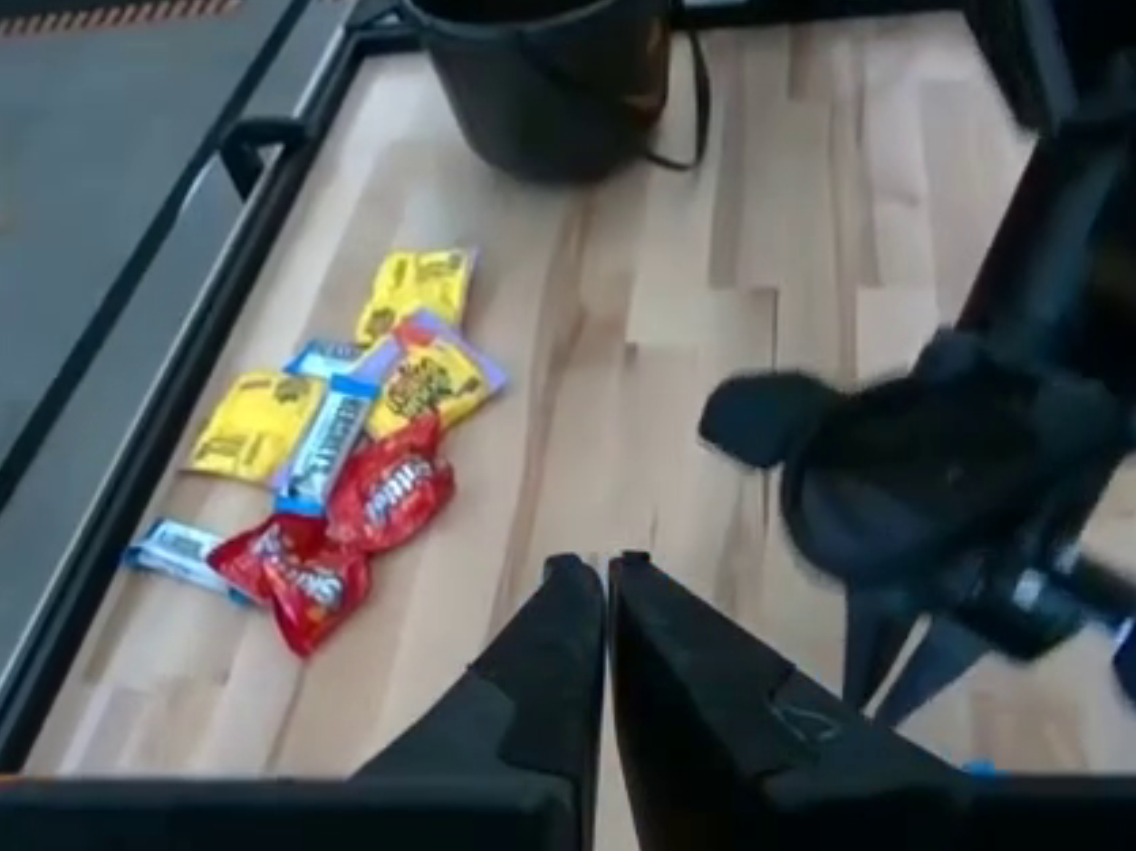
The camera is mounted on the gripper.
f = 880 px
Would someone who claims the yellow candy packet at <259, 420> lies left of the image centre be mistaken? Answer: no
If the hand sits mid-frame, which side of it, right or left, has more room to spare because of the yellow candy packet at <259, 420>? Answer: right
